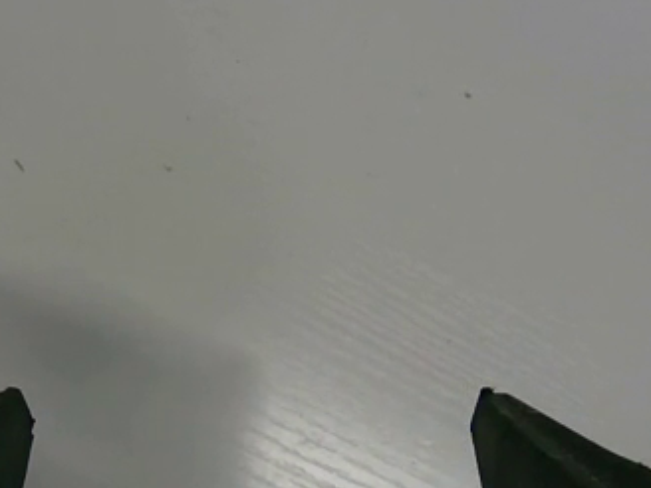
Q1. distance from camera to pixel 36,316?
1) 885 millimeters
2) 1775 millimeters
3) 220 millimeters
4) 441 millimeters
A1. 3

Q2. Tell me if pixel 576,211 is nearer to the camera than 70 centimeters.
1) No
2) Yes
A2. 2

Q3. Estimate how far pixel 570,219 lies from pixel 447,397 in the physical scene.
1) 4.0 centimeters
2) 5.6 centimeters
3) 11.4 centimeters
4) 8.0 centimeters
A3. 4

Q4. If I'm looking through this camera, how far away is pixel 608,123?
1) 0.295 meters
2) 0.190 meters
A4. 1

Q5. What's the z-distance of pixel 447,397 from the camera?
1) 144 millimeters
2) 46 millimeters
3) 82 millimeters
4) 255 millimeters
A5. 4

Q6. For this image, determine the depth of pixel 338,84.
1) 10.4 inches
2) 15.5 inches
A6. 1

